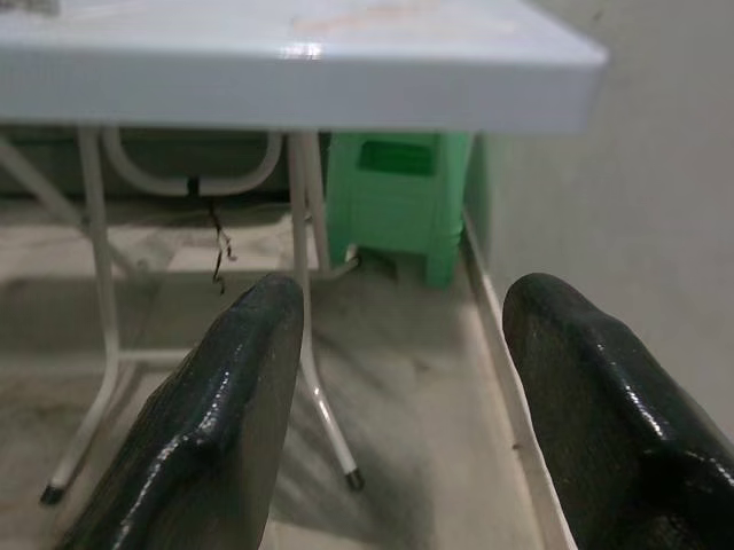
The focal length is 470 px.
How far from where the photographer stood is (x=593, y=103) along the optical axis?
0.886ft

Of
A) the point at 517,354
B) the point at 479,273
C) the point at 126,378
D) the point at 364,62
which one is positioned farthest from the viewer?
the point at 479,273

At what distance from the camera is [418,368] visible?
39.76 inches

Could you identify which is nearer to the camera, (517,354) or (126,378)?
(517,354)

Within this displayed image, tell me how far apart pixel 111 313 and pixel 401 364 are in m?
0.57

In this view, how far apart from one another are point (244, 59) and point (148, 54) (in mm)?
48

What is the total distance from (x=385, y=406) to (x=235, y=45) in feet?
2.63

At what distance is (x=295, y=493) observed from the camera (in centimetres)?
81.2

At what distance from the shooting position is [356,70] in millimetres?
248

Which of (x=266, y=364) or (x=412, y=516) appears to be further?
(x=412, y=516)

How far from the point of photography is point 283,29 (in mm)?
274

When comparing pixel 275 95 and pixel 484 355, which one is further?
pixel 484 355

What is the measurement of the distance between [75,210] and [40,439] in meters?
0.43

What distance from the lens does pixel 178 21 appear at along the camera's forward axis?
0.907ft

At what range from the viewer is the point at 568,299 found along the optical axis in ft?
0.28

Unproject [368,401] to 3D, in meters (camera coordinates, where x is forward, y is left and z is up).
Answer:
(0.942, -0.009, -0.264)

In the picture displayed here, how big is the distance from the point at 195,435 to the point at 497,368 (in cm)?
101.2

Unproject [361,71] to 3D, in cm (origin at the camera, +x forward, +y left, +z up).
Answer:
(24.9, 0.1, 10.6)

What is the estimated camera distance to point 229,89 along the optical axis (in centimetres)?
25.0

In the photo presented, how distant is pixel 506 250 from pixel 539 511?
1.627 feet

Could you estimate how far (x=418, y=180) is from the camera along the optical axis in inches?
40.60

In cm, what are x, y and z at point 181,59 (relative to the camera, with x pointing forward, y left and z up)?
(24.2, 9.4, 10.9)

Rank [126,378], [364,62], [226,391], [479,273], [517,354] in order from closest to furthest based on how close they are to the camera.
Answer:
[226,391] < [517,354] < [364,62] < [126,378] < [479,273]
